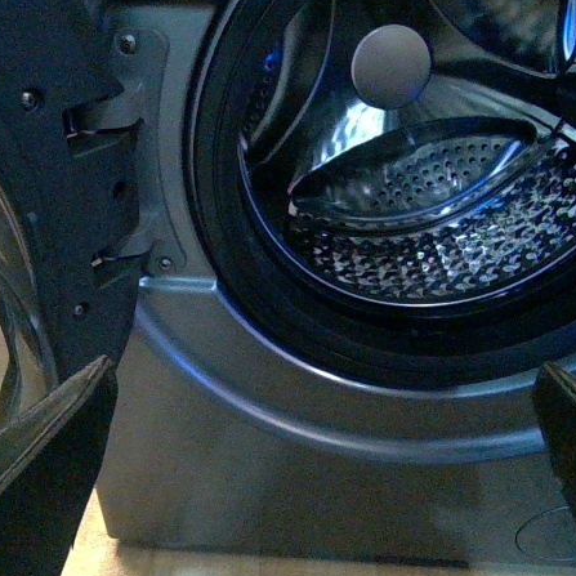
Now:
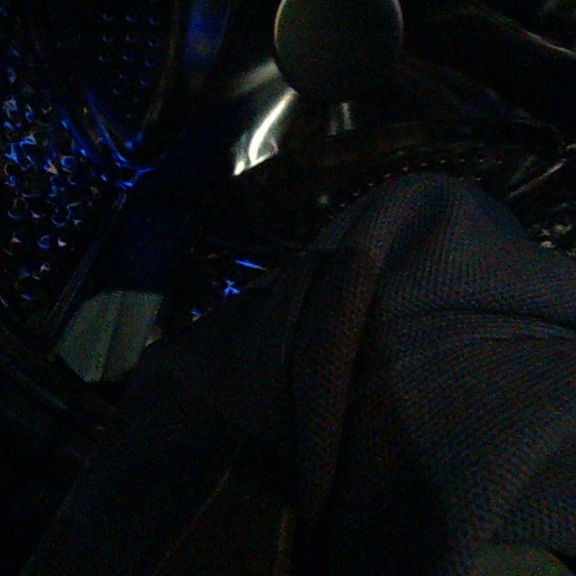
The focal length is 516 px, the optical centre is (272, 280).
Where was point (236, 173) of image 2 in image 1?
[318, 163]
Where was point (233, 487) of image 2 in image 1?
on the gripper
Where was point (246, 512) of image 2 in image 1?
on the gripper
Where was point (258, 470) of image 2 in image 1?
on the gripper
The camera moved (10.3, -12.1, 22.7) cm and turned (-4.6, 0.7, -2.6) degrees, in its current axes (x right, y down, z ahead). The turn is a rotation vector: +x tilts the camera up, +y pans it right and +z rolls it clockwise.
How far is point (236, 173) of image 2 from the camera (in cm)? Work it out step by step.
Same point in image 1: (318, 163)
Lens distortion: small
Corrected for the turn = (318, 163) rotated by (4.6, -0.7, 2.6) degrees = (319, 121)
Disparity in x = 319 − 236 = 83 px
Pixels from centre = 319 − 272 = 47 px
Depth = (focal length × move right − pixels from centre × move ahead) / disparity = (516 × 10.3 − 47 × 22.7) / 83 = (5314.8 − 1066.9) / 83 = 4247.9 / 83 = 51.2 cm
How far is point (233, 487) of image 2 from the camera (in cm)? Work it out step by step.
Same point in image 1: it moves with the camera, so can't triangulate
Depth ≈ 6.4 cm
